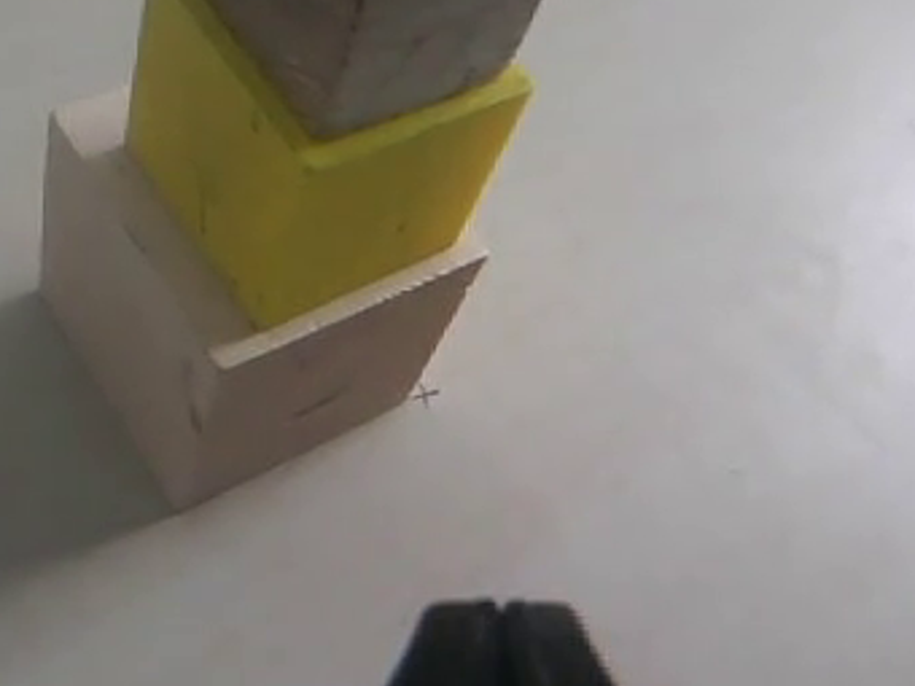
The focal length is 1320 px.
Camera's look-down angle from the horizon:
54 deg
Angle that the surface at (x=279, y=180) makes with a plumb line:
0 deg
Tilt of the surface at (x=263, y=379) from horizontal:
89 deg
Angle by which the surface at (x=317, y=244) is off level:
90 deg
